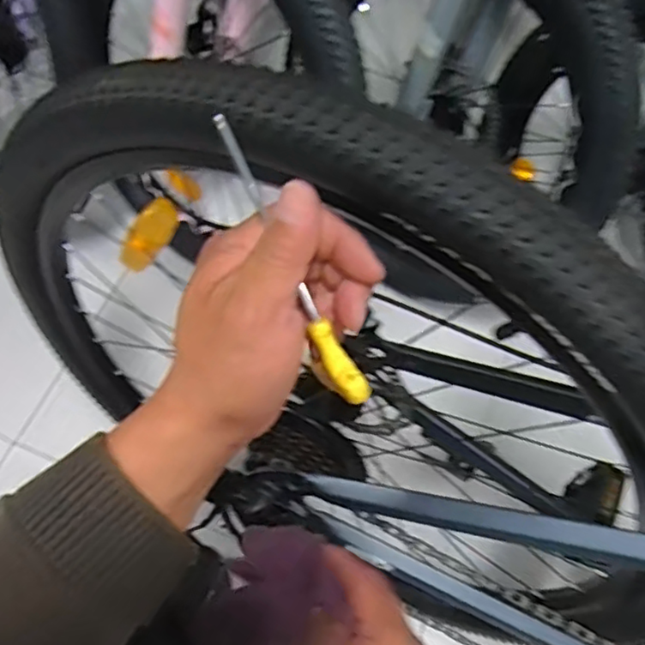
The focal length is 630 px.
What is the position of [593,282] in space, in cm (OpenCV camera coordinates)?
(12.2, -1.8, 28.2)

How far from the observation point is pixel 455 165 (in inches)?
13.65

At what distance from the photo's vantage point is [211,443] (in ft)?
0.911

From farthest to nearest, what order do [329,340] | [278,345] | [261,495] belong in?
1. [261,495]
2. [329,340]
3. [278,345]

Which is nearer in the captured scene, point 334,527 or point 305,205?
point 305,205

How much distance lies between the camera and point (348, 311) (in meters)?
0.296

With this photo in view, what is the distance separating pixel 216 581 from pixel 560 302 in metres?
0.374

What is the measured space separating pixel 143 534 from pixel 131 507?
0.57 inches

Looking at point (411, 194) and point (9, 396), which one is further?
point (9, 396)

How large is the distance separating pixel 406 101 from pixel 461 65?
118 millimetres

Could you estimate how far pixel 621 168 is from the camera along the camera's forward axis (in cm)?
68.2

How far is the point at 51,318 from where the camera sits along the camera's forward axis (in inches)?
24.08

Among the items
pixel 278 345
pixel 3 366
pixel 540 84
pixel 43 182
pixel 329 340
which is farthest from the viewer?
pixel 3 366

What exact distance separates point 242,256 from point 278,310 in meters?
0.028

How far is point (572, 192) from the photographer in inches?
27.63

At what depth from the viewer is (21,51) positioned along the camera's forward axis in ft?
2.635

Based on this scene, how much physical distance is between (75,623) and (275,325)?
6.11 inches

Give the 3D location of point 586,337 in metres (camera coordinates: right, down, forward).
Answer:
(0.123, 0.007, 0.293)

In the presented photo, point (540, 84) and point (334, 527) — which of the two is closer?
point (334, 527)

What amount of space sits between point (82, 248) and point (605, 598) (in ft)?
1.670

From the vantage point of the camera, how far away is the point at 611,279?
284mm

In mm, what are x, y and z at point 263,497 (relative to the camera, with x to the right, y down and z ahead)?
(-47, 140, 502)

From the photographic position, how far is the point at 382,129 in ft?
1.168
